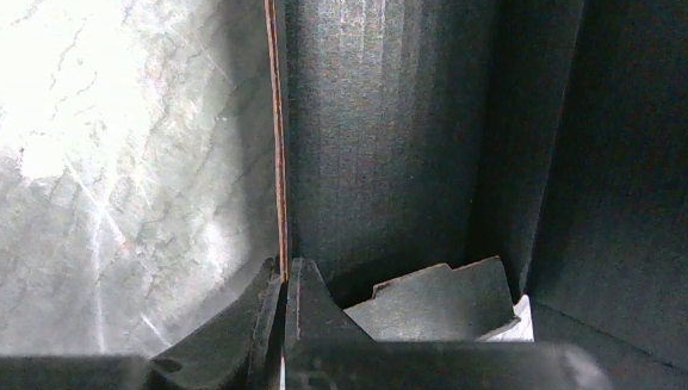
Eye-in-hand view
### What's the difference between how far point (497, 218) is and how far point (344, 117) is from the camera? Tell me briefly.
Just about 34 millimeters.

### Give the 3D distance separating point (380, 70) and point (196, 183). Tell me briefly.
They're about 58 millimeters apart.

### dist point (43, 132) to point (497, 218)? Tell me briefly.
Around 135 millimeters.

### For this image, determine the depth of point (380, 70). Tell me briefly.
It's 142 millimeters away.

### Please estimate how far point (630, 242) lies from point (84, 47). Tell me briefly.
approx 151 millimeters

